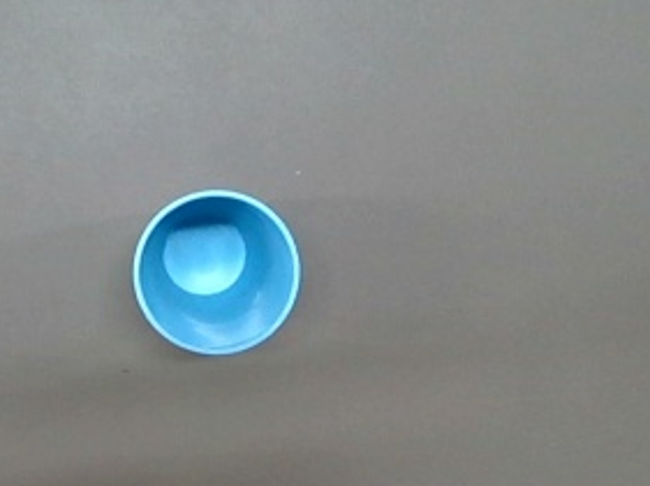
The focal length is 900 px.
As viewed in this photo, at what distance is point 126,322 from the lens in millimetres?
514

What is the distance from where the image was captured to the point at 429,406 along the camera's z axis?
554 millimetres

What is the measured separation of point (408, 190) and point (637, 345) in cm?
17.3

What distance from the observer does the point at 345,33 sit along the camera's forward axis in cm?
52.3

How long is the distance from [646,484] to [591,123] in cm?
22.7

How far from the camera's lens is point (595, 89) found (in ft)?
1.82

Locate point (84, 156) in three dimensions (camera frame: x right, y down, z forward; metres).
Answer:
(-0.136, -0.049, 0.500)

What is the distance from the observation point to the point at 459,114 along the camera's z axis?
21.26 inches

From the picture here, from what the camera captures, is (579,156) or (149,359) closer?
(149,359)

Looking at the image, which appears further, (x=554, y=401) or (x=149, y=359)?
(x=554, y=401)

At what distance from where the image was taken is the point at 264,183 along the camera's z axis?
1.715ft

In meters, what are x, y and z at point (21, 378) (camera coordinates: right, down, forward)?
(-0.178, 0.079, 0.504)

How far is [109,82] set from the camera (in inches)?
19.65

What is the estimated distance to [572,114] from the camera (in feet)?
1.82

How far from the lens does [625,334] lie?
57.4 centimetres

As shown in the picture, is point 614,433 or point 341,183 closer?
point 341,183

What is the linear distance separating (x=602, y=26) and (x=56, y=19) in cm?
30.8

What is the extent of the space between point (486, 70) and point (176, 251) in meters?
0.20

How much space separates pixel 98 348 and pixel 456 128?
24.3cm

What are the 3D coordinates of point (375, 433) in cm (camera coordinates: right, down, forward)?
(3.0, 11.7, 54.9)

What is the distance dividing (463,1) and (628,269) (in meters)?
0.19
